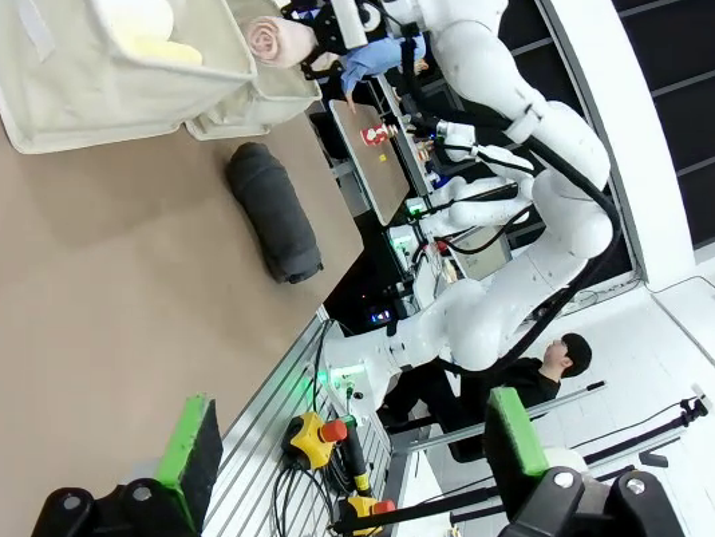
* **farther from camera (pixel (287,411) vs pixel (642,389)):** pixel (642,389)
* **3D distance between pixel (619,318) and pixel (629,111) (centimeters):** 172
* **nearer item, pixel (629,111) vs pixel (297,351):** pixel (297,351)
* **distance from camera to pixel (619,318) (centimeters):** 358
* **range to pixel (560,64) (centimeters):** 366
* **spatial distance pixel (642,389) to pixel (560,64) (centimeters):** 269
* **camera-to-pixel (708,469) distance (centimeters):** 182
